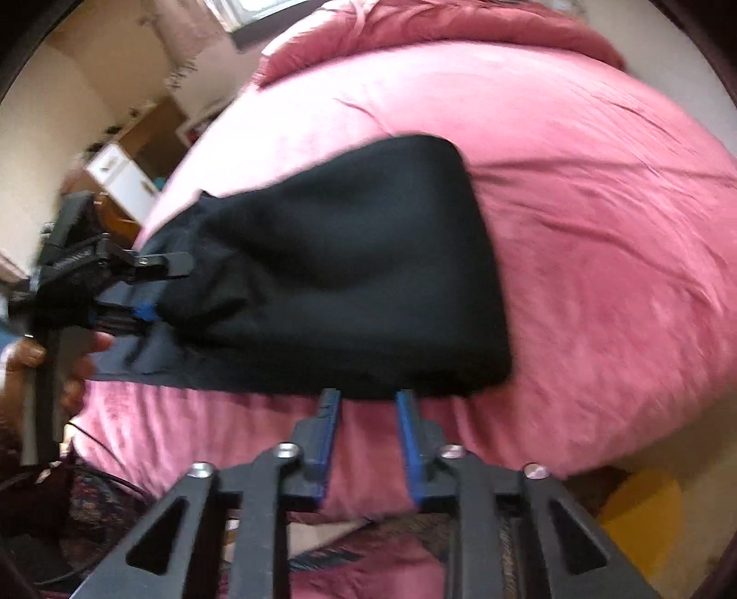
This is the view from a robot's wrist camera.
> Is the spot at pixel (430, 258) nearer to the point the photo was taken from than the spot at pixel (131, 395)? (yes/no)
yes
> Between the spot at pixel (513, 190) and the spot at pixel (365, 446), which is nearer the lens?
the spot at pixel (365, 446)
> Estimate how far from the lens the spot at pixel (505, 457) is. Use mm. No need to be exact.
138 mm
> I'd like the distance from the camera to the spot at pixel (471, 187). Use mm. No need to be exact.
182 mm
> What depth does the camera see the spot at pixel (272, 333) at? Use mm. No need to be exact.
182 mm
